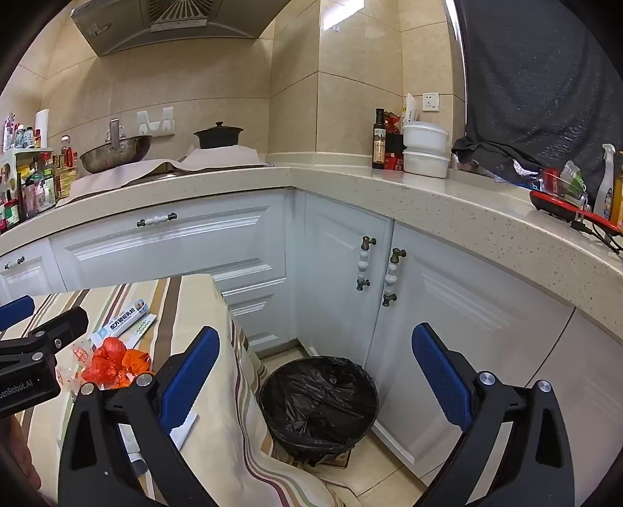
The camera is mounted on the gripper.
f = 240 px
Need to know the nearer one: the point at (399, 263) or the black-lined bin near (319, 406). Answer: The point at (399, 263)
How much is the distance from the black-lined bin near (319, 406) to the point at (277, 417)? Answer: Approx. 11cm
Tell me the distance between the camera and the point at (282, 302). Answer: Approx. 88cm
